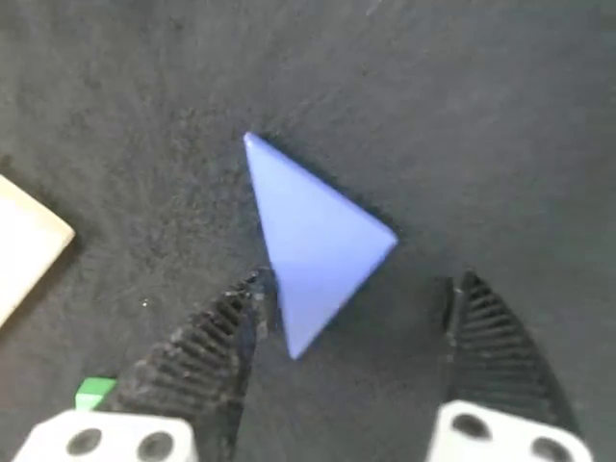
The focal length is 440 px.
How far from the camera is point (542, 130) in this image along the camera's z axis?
120mm

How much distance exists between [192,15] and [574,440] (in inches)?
4.57

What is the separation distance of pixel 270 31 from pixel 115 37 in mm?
37

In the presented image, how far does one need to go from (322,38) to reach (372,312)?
0.267 feet

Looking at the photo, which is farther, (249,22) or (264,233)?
(264,233)

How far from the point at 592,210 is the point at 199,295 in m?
0.120

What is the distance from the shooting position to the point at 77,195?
12.0 centimetres

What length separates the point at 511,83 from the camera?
115mm

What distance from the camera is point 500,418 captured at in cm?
7.5

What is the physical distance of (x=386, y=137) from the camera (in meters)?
0.119

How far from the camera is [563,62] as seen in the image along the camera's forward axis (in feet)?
0.373

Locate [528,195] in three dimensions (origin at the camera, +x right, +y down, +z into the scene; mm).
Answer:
(65, -8, 127)

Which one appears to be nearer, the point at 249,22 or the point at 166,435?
the point at 166,435

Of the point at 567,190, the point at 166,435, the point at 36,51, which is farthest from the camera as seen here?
the point at 567,190

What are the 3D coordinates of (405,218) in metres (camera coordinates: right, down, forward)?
(0.030, -0.002, 0.128)

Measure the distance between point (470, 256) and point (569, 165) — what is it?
0.037 m

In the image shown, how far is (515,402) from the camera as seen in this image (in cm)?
8.0

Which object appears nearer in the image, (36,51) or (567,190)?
(36,51)

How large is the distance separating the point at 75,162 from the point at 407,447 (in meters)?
0.145

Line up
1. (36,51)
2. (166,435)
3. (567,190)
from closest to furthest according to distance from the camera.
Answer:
1. (166,435)
2. (36,51)
3. (567,190)

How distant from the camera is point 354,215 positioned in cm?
12.1

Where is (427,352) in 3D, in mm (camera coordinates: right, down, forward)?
(42, 43, 146)

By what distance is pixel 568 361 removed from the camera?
150 millimetres
